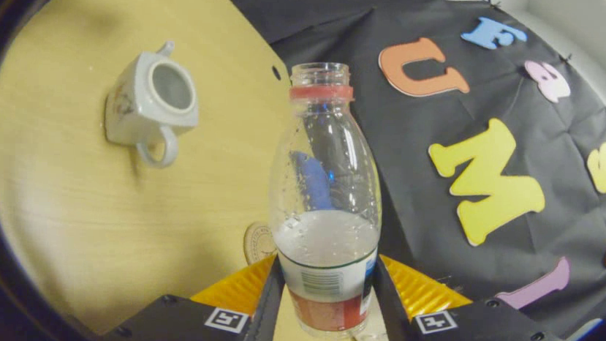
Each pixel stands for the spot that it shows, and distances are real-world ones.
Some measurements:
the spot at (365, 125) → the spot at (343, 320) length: 650 mm.
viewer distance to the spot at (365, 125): 691 mm.
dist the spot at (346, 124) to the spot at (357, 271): 86 mm.
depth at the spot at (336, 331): 130 mm.
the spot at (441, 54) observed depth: 698 mm.
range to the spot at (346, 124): 105 mm.
